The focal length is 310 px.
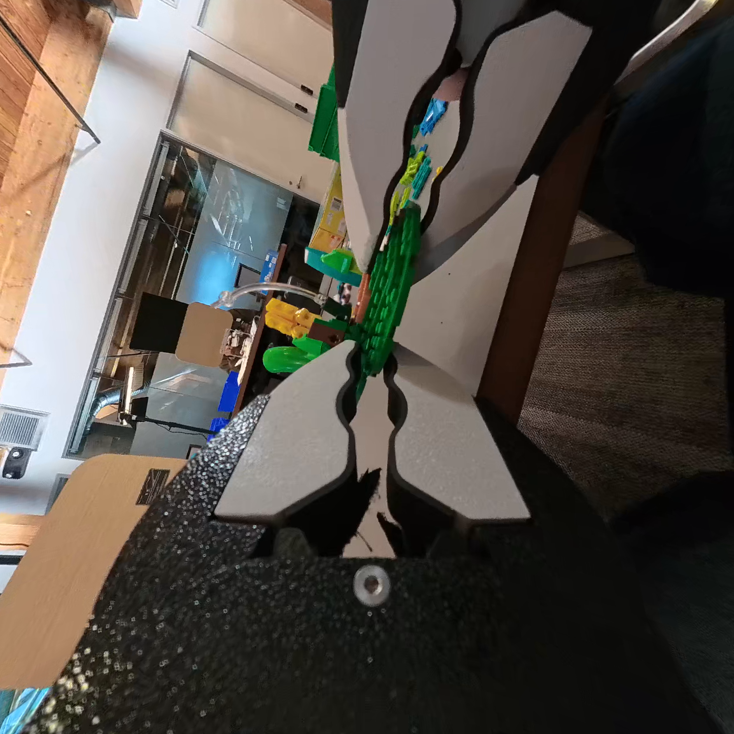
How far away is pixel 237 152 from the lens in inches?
148.26

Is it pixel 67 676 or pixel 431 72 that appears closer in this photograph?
pixel 67 676

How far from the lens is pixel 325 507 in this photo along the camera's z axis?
6.9cm

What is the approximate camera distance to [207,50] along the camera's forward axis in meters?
3.55

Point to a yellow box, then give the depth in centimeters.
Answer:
[331, 212], 70.4 centimeters

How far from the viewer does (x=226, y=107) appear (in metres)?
3.69

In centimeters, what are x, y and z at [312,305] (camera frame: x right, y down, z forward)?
(-23.6, -26.6, 136.3)

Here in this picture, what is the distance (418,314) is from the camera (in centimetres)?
25.6

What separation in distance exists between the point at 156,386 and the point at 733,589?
4380 mm

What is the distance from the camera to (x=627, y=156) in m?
0.29

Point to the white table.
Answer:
(460, 297)

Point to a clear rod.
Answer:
[270,287]

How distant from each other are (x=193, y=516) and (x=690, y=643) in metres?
0.27

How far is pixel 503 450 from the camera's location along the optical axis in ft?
0.26

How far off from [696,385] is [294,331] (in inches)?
33.34

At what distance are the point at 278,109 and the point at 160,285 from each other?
259.9 centimetres

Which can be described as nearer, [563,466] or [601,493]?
[601,493]

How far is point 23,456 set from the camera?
3.23 metres

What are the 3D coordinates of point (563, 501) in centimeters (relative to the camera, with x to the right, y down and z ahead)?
(4.2, 2.9, 6.6)

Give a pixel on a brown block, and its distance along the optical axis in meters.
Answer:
[327, 332], 0.146 meters

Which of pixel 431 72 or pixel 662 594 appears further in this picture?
pixel 662 594

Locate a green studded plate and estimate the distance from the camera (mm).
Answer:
(391, 285), 115 mm
